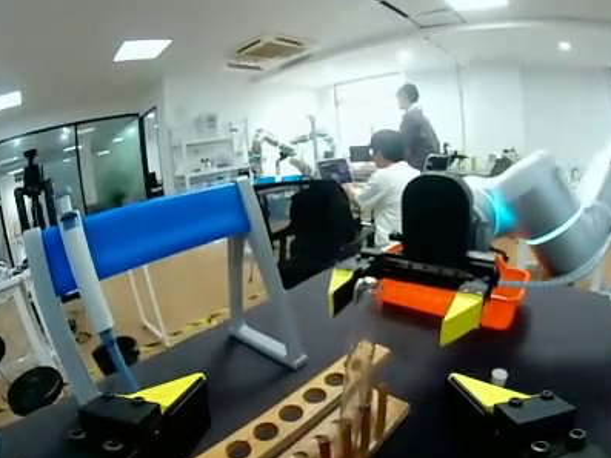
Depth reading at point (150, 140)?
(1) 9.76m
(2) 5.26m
2
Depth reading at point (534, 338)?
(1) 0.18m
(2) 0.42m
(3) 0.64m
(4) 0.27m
2
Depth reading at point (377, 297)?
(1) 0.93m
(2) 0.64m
2
